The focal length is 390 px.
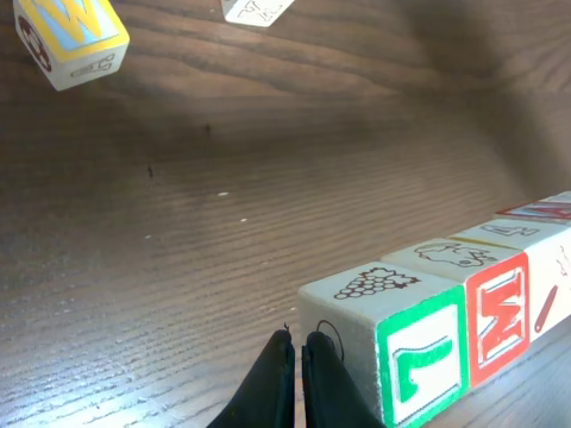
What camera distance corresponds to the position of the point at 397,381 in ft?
0.268

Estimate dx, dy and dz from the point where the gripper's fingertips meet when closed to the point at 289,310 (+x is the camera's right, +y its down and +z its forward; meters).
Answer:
(0.000, 0.022, 0.127)

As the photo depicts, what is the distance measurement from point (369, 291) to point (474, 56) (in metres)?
0.349

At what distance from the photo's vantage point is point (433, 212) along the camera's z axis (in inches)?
11.84

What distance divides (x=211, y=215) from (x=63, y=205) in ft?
0.217

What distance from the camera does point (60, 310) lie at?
16.3 cm

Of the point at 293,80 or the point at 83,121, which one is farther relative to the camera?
the point at 293,80

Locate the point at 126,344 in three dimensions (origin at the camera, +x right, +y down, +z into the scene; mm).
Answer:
(-71, 58, 175)

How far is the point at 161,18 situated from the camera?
0.198m

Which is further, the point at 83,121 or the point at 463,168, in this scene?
the point at 463,168

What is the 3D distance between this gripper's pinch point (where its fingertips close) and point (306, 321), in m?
0.008

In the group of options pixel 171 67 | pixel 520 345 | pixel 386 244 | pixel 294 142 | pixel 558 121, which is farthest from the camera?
pixel 558 121

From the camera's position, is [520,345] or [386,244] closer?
[520,345]

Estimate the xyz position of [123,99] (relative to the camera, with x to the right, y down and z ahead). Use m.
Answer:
(-0.076, -0.054, 0.184)

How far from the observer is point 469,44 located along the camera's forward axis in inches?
13.95

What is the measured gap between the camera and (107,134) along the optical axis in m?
0.179

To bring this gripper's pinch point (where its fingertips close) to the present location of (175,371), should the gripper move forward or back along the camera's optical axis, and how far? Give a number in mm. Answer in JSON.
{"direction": "forward", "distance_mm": 90}

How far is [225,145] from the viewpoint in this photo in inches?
8.28

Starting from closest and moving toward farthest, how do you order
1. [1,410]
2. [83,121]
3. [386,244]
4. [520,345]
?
[520,345]
[1,410]
[83,121]
[386,244]

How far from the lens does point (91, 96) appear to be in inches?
6.97

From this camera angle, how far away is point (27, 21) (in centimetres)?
14.5

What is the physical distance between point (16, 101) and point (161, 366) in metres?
0.131

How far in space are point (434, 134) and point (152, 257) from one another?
0.786ft

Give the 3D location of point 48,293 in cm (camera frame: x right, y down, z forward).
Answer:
(-9.7, 3.3, 16.2)

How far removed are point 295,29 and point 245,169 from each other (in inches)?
3.98

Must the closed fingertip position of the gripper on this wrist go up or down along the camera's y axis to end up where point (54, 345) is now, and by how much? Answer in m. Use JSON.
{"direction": "down", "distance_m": 0.020}

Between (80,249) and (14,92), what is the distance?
0.228ft
